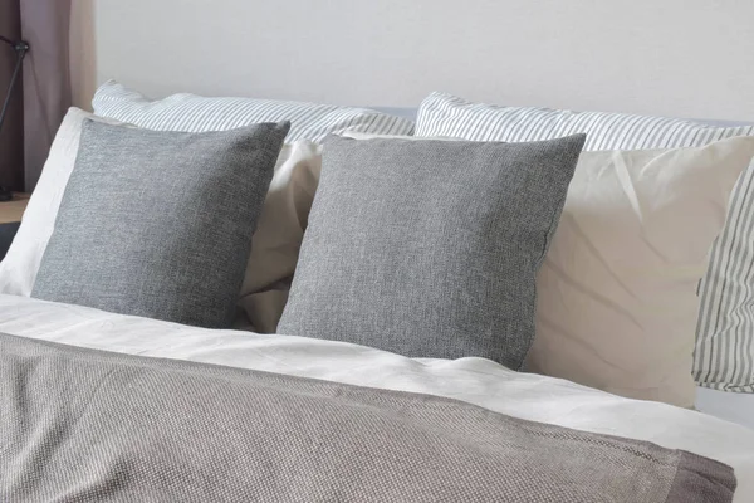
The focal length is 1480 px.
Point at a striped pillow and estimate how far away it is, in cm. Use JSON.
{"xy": [240, 113], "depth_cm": 309.2}
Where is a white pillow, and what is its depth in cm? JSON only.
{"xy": [631, 265], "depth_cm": 243.1}
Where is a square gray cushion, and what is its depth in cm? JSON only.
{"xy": [429, 245], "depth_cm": 237.0}
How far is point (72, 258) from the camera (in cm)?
263.1
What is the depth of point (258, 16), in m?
3.500
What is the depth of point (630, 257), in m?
2.434
